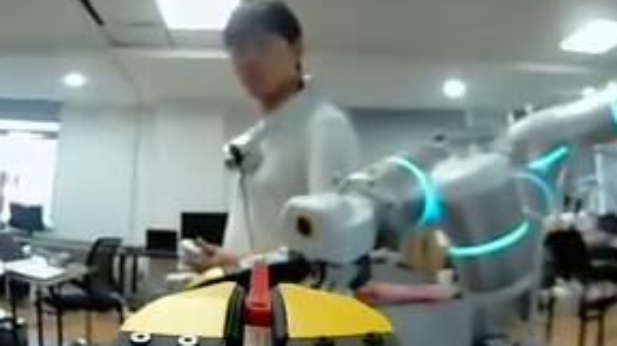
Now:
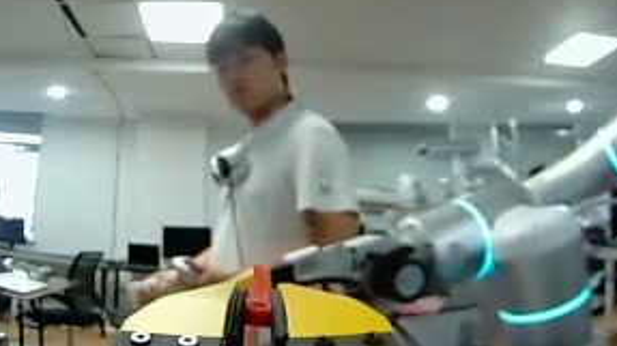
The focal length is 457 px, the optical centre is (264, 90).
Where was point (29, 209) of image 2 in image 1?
[47, 196]
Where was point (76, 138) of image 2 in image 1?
[94, 125]
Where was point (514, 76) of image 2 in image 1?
[529, 62]
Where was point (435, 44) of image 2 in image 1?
[451, 29]
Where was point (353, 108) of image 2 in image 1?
[371, 94]
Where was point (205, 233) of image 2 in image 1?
[222, 218]
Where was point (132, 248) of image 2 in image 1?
[150, 233]
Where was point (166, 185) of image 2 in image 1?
[184, 171]
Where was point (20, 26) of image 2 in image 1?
[37, 15]
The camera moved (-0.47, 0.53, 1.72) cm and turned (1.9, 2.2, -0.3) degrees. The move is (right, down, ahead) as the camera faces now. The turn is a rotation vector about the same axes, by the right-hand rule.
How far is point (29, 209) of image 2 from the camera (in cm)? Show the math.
Same point in image 1: (47, 196)
Lens distortion: too large to triangulate
Estimated depth ~ 468.1 cm
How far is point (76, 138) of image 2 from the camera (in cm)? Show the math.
Same point in image 1: (94, 125)
Lens distortion: too large to triangulate
Estimated depth ~ 491.7 cm
